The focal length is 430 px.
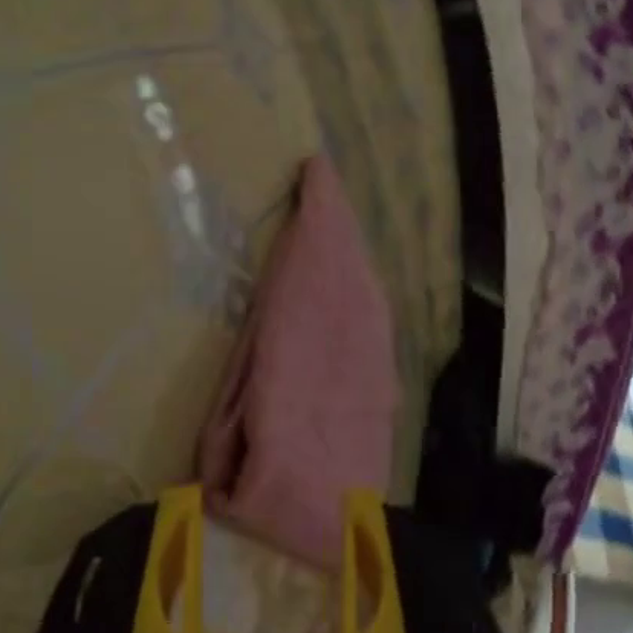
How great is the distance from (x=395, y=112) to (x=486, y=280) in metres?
0.498

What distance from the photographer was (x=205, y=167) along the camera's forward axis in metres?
0.217

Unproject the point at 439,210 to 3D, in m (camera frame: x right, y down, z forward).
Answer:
(0.260, -0.240, 0.935)

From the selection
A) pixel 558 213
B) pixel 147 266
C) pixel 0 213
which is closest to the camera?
pixel 0 213

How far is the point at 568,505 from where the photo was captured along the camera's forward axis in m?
1.286

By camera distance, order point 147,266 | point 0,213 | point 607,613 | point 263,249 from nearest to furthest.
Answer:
point 0,213 → point 147,266 → point 263,249 → point 607,613

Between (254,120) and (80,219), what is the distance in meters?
0.161

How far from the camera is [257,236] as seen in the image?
0.853ft

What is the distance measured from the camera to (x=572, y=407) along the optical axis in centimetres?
106.9

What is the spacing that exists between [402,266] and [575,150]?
1.467ft

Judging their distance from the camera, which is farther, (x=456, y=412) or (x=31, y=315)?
(x=456, y=412)

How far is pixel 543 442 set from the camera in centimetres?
115.3

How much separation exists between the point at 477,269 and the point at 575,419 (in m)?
0.513

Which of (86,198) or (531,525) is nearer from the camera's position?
(86,198)

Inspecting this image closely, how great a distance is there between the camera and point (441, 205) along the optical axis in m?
0.937

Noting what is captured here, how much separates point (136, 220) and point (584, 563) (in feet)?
6.647

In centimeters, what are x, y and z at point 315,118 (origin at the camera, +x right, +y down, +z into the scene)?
(0.1, -17.4, 37.1)

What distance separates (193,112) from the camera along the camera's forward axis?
212 mm

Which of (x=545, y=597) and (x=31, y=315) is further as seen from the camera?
(x=545, y=597)

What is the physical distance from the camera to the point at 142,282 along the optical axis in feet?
0.560

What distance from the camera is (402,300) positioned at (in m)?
0.715

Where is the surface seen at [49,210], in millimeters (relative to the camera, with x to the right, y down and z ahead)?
(-85, -42, 130)

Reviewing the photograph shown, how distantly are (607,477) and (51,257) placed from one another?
2438mm
